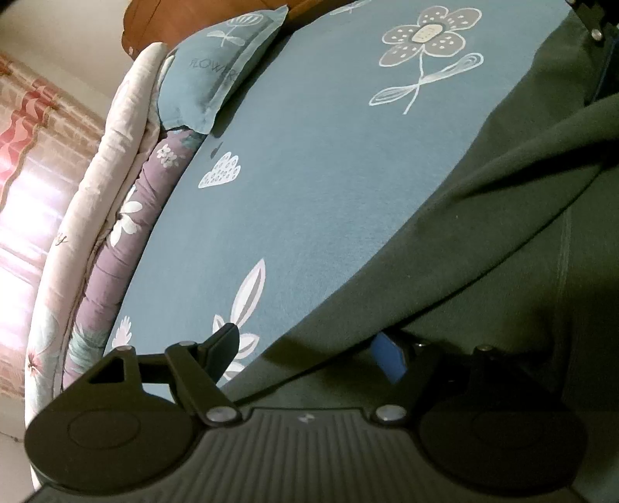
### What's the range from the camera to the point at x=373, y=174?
About 21.5 centimetres from the camera.

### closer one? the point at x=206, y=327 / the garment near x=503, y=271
The garment near x=503, y=271, I think.

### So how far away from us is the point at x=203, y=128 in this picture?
Roughly 53.2 centimetres.

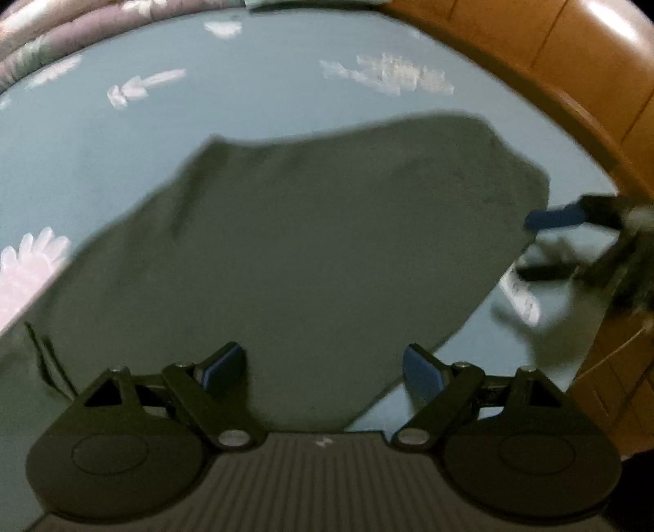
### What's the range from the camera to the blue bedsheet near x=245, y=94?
About 28.4 centimetres from the camera.

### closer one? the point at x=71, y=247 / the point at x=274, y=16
The point at x=71, y=247, I think.

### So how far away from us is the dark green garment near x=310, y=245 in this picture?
Roughly 19.0 centimetres.

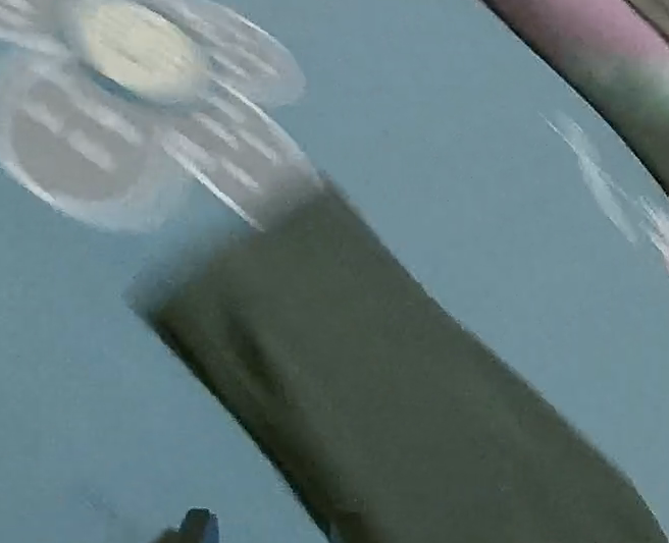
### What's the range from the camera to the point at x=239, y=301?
About 22.2 centimetres from the camera.

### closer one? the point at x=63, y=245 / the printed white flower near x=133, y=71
The point at x=63, y=245, I think.

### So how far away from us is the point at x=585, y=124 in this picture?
Roughly 60.7 centimetres.

